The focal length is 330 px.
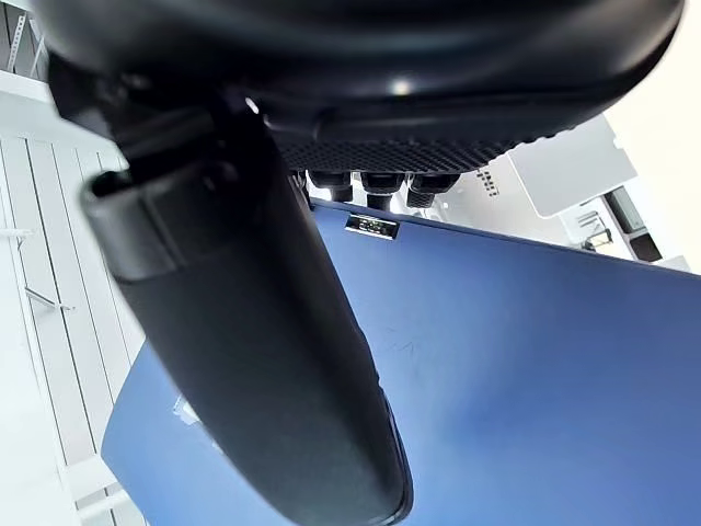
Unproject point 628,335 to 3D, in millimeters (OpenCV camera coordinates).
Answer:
(86, 22, 105)

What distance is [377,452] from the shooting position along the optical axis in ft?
0.224

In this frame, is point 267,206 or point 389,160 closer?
point 267,206

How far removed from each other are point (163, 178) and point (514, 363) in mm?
115

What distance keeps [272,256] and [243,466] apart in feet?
0.143

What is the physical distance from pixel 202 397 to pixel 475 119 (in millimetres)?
63

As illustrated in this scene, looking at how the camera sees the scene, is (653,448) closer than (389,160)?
No

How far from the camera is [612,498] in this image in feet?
0.316

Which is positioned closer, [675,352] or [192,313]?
[192,313]

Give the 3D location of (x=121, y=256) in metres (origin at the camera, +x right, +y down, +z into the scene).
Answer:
(-0.031, -0.001, 0.043)

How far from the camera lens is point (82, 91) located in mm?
43

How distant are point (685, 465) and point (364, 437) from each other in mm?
104

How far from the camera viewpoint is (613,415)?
0.329 ft

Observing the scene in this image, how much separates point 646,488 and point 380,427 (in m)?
0.090

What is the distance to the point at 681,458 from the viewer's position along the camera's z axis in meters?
0.095

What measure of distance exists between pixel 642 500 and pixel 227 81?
0.481ft

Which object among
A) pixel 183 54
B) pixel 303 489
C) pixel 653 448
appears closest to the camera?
pixel 183 54

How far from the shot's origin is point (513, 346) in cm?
11.6

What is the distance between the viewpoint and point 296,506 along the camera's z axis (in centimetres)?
6.8

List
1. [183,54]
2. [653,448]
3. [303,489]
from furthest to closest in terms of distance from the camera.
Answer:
[653,448], [303,489], [183,54]

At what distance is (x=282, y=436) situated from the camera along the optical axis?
0.192 ft

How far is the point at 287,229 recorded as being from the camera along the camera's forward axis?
0.048m

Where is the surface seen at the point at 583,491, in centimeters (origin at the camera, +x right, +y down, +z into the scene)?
(6.8, 6.8, 9.9)
